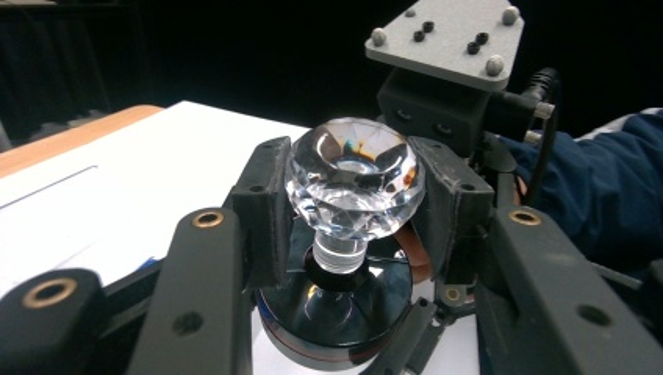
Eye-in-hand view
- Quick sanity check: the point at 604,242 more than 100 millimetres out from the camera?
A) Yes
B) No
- A
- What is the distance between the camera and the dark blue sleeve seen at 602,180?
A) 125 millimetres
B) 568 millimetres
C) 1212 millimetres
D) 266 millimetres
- D
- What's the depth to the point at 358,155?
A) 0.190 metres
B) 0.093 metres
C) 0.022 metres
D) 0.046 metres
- B
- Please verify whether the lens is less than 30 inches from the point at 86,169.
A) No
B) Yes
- B
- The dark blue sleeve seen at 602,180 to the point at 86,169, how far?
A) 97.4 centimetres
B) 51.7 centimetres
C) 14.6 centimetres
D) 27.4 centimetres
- B
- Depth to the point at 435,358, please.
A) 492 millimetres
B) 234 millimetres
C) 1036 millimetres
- B
